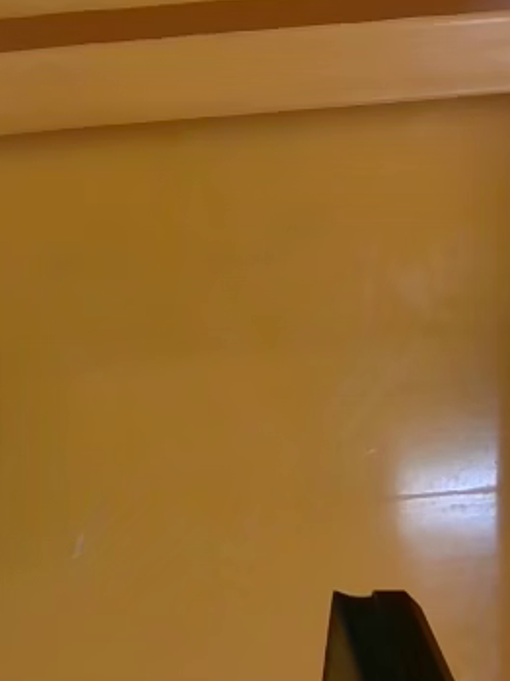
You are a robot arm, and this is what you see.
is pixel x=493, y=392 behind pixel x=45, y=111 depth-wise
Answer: Yes
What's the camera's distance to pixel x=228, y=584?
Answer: Approx. 274 mm
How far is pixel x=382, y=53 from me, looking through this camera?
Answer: Approx. 143 mm
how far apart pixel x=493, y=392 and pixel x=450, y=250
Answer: Approx. 52 mm
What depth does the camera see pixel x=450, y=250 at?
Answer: Approx. 232 mm
